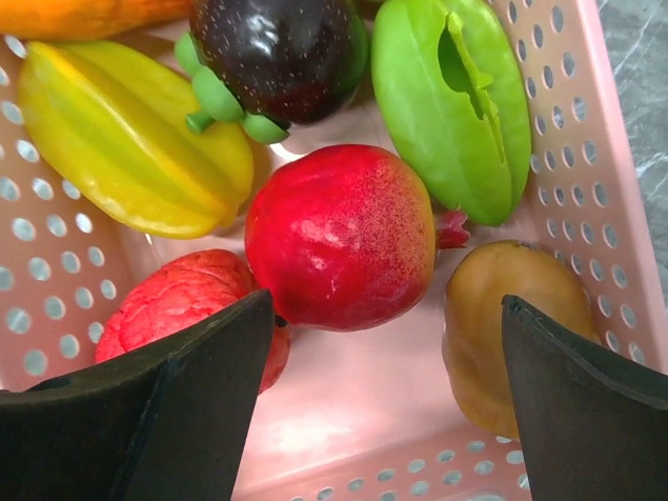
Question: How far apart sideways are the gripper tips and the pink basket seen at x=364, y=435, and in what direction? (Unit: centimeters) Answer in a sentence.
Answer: To be in line with the pink basket seen at x=364, y=435, the fingertips should slide 1.3 cm to the left.

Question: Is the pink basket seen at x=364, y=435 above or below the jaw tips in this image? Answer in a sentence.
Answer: The pink basket seen at x=364, y=435 appears below the jaw tips in the image.

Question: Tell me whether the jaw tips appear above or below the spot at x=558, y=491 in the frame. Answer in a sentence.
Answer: The jaw tips appear above the spot at x=558, y=491 in the frame.

